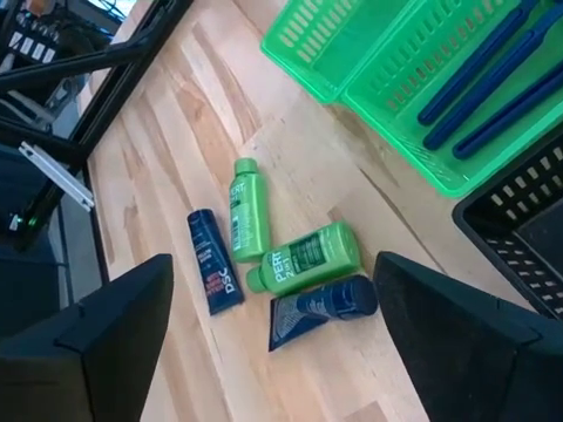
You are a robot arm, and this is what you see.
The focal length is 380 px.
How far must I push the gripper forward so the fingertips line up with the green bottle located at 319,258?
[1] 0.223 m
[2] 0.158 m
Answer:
2
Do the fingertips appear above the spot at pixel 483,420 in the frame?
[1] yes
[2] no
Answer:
1
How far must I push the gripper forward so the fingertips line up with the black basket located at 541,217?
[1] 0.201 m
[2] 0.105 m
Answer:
2
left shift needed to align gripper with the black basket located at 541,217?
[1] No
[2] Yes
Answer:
1
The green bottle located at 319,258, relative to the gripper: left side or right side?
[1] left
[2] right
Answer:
2
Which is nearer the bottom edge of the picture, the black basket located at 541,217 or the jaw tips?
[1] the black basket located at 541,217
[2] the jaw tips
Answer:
2
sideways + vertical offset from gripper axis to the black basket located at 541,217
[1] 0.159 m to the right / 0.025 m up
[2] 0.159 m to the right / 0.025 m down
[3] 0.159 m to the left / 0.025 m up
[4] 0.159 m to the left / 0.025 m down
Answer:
2
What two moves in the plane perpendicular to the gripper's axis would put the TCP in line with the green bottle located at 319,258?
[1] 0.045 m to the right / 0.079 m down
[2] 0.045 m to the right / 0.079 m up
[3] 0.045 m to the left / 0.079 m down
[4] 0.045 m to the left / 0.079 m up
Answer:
1
